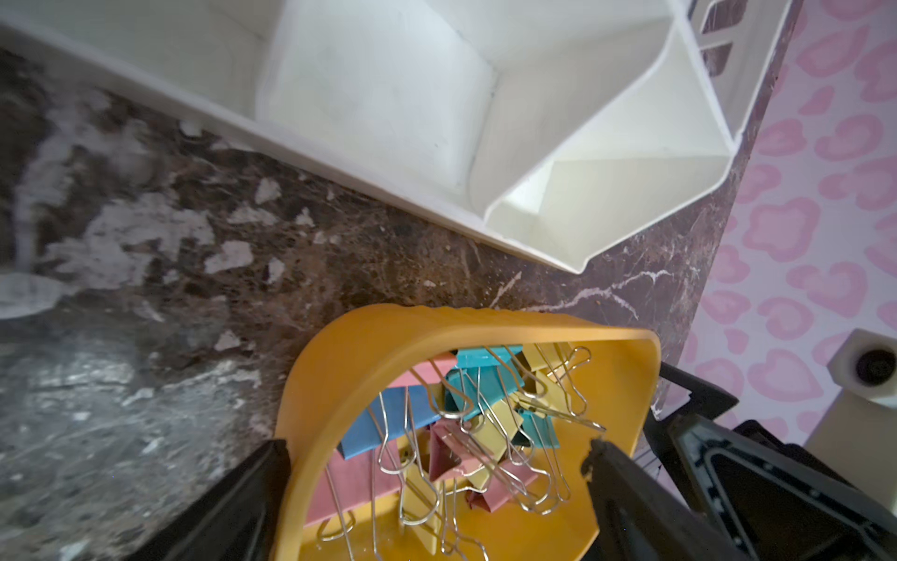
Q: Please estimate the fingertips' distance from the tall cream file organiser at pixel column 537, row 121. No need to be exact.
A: 0.11 m
